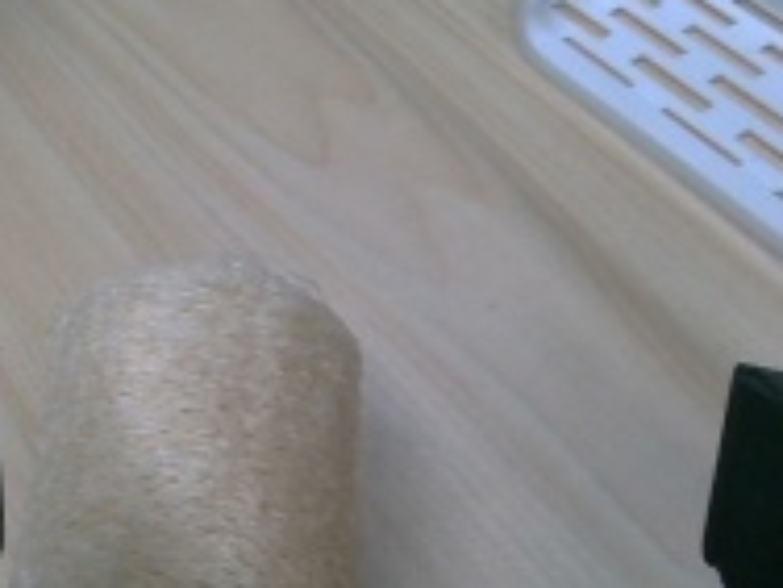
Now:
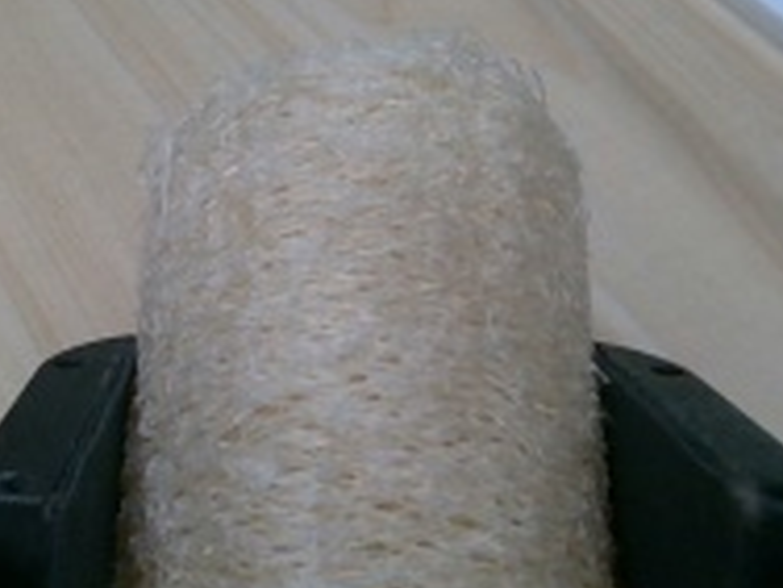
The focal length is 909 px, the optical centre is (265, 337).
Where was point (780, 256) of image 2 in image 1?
[658, 350]
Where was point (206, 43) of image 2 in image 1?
[172, 190]
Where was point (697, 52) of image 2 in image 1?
[590, 173]
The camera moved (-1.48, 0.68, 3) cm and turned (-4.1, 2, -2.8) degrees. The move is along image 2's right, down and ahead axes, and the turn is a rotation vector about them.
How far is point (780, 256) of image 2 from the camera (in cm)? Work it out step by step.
In image 1: (658, 350)
Lens distortion: small
With the camera's turn undone = (658, 350) rotated by (4.1, -2, 2.8) degrees = (622, 303)
Shift in x = 622 - 780 = -158 px
Pixels from centre = 622 - 265 = 357 px
Depth = (focal length × move right - pixels from centre × move ahead) / shift = (909 × (-1.48) - 357 × 3) / (-158) = (-1345.32 - 1071) / (-158) = -2416.32 / (-158) = 15.3 cm
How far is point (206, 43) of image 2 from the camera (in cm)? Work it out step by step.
In image 1: (172, 190)
Lens distortion: small
With the camera's turn undone = (172, 190) rotated by (4.1, -2, 2.8) degrees = (147, 116)
Shift in y = 116 - 43 = 73 px
Pixels from centre = 116 - 337 = -221 px
Depth = (focal length × move down - pixels from centre × move ahead) / shift = (909 × 0.68 - (-221) × 3) / 73 = (618.12 - (-663)) / 73 = 1281.12 / 73 = 17.5 cm
